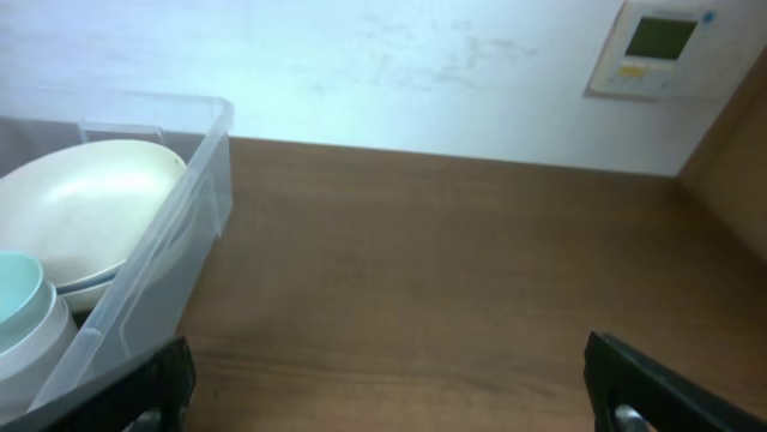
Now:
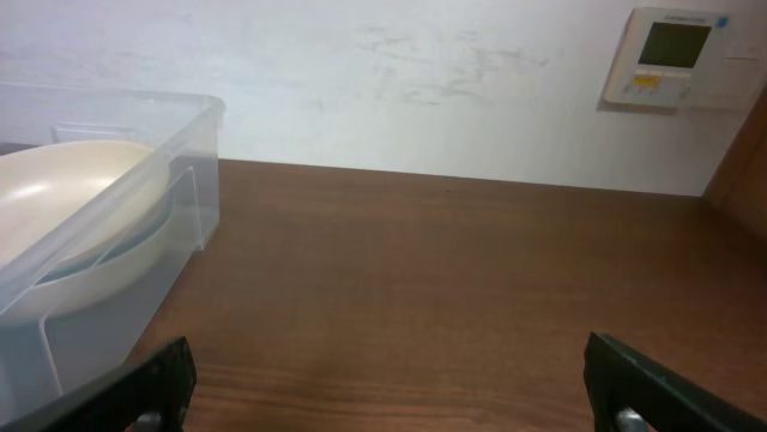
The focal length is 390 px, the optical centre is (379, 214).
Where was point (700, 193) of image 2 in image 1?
[675, 173]
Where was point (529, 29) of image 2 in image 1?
[521, 20]
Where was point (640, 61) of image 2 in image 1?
[627, 53]
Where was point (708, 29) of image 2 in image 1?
[695, 23]
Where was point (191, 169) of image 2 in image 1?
[209, 175]
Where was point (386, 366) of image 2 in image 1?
[374, 340]
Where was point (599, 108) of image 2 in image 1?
[585, 95]
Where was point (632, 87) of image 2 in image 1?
[617, 77]
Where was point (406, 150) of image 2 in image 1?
[402, 130]
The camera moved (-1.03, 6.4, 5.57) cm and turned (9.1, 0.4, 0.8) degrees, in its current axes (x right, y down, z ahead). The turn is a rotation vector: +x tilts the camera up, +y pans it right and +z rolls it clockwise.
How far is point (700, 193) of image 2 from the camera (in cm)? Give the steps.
In image 1: (675, 173)
Lens distortion: small
Without the rotation = (675, 173) rotated by (-9.1, -0.4, -0.8) degrees = (669, 231)
Disparity in y = 231 − 193 = 38 px
Pixels from centre = 231 − 214 = 17 px
Depth = (focal length × move down − pixels from centre × move ahead) ÷ disparity = (390 × 6.4 − 17 × 5.57) ÷ 38 = (2496 − 94.69) ÷ 38 = 2401.31 ÷ 38 = 63.2 cm
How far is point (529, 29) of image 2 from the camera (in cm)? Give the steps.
In image 1: (521, 20)
Lens distortion: small
Without the rotation = (521, 20) rotated by (-9.1, -0.4, -0.8) degrees = (507, 91)
Disparity in y = 91 − 29 = 62 px
Pixels from centre = 91 − 214 = -123 px
Depth = (focal length × move down − pixels from centre × move ahead) ÷ disparity = (390 × 6.4 − (-123) × 5.57) ÷ 62 = (2496 − (-685.11)) ÷ 62 = 3181.11 ÷ 62 = 51.3 cm
